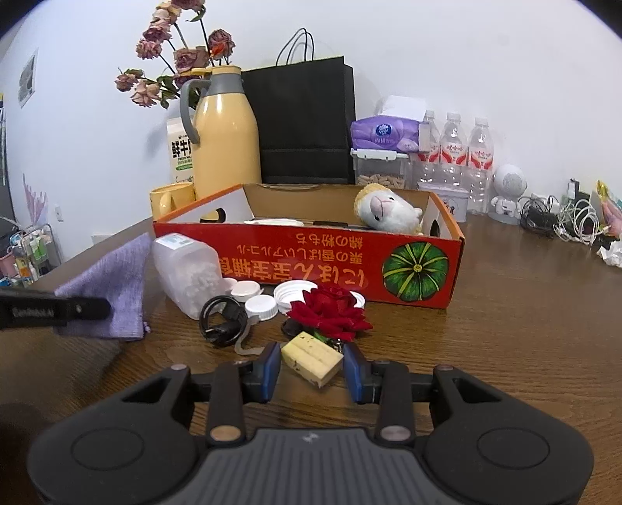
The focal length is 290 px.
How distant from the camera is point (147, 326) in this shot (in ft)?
0.772

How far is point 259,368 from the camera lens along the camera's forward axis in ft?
0.331

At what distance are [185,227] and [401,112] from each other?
1.545 feet

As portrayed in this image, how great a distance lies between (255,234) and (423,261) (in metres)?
0.153

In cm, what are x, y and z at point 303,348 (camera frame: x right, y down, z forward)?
(-0.5, 3.6, 15.1)

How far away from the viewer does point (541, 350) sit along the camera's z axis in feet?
0.622

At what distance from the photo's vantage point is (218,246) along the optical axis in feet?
0.927

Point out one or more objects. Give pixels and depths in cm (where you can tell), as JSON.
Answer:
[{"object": "open red cardboard box", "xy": [311, 253], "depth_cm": 26.0}, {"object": "plush animal", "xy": [389, 212], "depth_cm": 30.0}, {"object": "coiled black cable", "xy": [224, 321]}, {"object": "pale yellow cheese-like block", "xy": [311, 359], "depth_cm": 14.5}, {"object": "pouch", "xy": [113, 288], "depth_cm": 20.8}, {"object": "red flower", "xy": [331, 311], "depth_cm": 20.3}]

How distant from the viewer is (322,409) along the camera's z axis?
16.6 cm

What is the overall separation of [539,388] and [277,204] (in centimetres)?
45.6

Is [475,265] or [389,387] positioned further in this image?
[475,265]

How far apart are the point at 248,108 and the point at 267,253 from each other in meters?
0.378

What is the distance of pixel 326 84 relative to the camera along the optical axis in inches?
18.90

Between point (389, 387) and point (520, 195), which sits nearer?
point (389, 387)

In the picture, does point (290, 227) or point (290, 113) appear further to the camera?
point (290, 113)

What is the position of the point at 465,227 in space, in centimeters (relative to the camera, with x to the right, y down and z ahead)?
(28.8, -10.1, 48.3)

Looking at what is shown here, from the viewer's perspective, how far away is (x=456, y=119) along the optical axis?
0.503m

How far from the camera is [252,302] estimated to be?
0.843 ft
